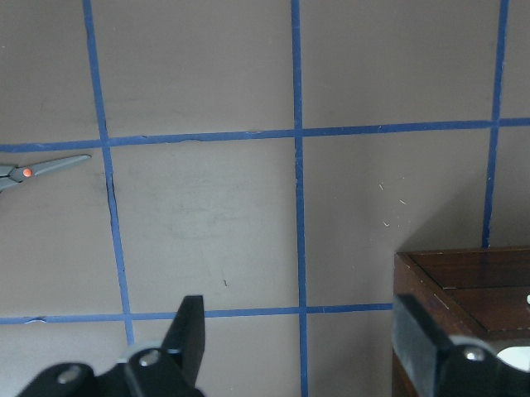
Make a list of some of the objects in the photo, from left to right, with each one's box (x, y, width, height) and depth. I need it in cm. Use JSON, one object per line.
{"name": "gray scissors", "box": [0, 155, 91, 37], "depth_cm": 48.9}
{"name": "brown wooden box", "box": [393, 247, 137, 150], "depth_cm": 39.4}

